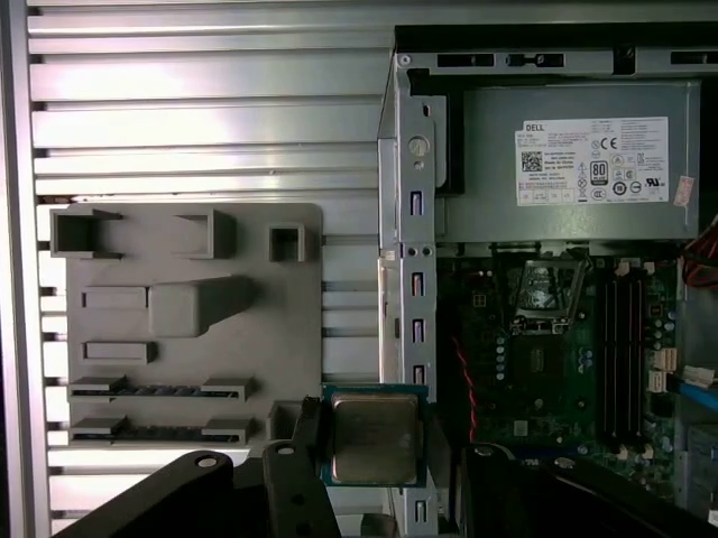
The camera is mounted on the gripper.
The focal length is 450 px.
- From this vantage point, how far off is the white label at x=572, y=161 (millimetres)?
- Approximately 222 mm
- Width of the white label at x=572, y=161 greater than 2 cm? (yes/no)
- Yes
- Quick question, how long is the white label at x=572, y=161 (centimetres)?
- Approximately 7.7 cm
